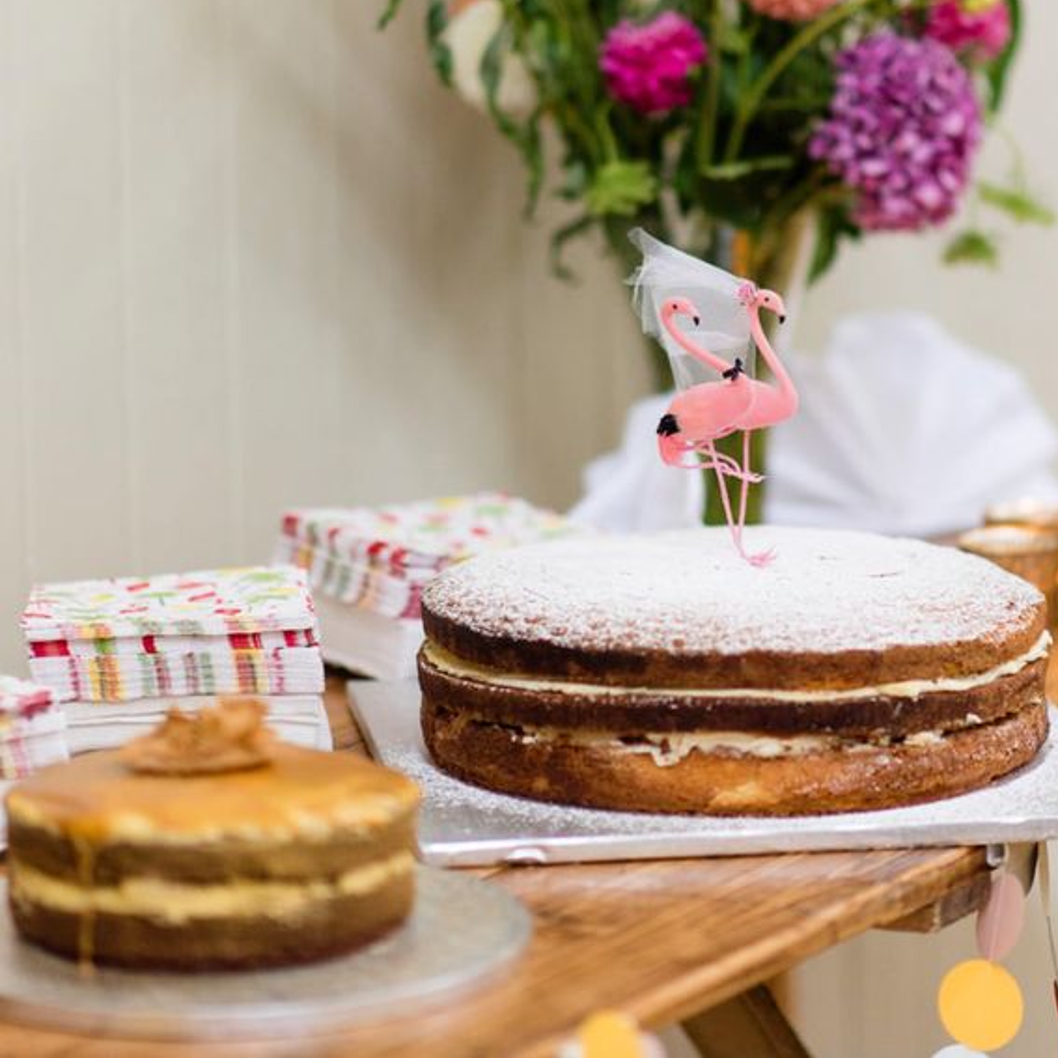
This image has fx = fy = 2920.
<question>Kindly provide the distance between the colorful patterned napkin seen at x=174, y=637 and the layered sponge cake seen at x=732, y=674.</question>
<answer>approx. 27 centimeters</answer>
<question>The point at x=361, y=407 is how far from the camera?</question>
<answer>approx. 197 centimeters</answer>
<question>Tell me the distance between the flamingo cake topper seen at x=711, y=366 and the point at x=236, y=810.</question>
<answer>approx. 39 centimeters</answer>
